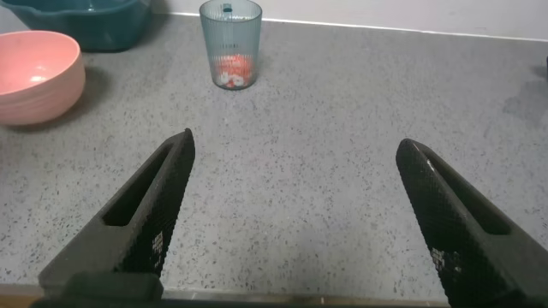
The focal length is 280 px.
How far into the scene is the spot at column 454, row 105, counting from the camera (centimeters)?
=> 44.0 centimeters or so.
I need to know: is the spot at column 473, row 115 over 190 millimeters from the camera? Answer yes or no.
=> Yes
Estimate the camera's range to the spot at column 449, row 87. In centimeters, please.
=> The spot at column 449, row 87 sits about 47.3 centimeters away.
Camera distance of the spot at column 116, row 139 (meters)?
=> The spot at column 116, row 139 sits about 0.350 meters away.
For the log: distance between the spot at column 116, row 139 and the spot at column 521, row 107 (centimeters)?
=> Best guess: 61.3 centimeters.
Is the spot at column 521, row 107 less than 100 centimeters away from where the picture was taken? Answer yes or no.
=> Yes
